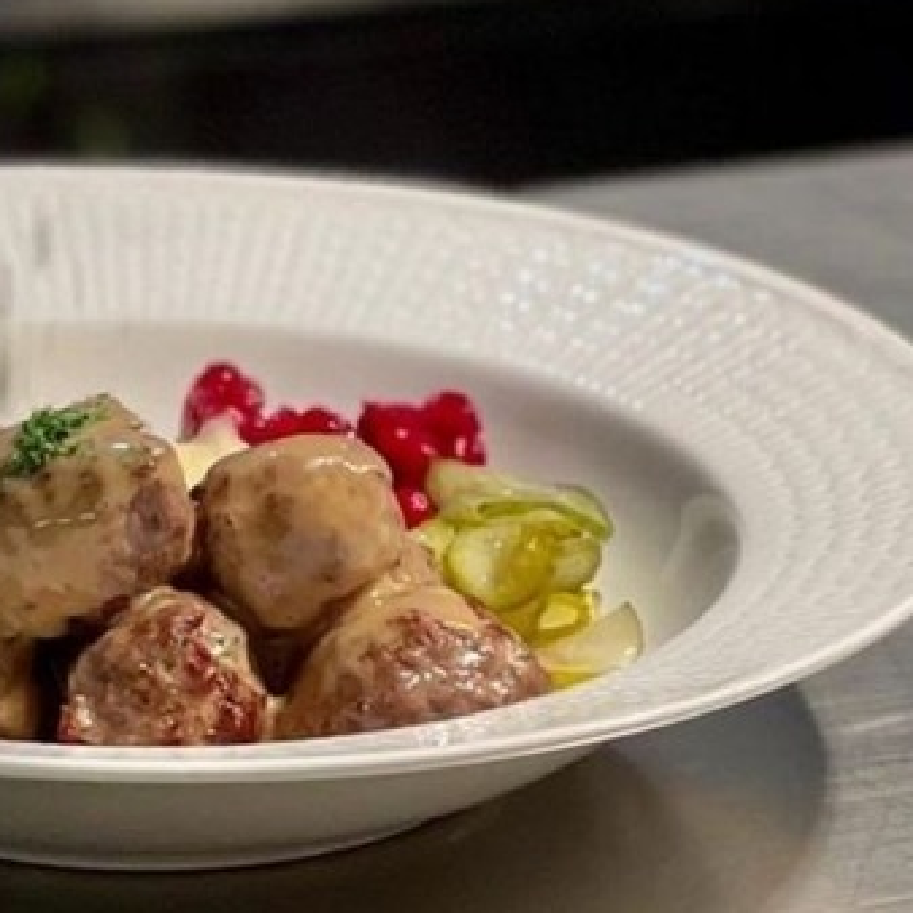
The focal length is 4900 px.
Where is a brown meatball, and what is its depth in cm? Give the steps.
Pixel: (406, 665)
Opposite edges: (290, 690), (525, 644)
Size in pixels = √((525 - 290)² + (690 - 644)²) = 239 px
Actual size ≈ 3.5 cm
Distance = focal length · actual size / size in pixels = 4900 · 3.5 / 239 = 71.8 cm
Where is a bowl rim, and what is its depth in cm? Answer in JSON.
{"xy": [206, 757], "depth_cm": 67.9}
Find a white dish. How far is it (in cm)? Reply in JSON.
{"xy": [139, 290], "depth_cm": 89.0}
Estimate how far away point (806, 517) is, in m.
0.788
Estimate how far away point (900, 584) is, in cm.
74.1
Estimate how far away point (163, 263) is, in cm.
89.7
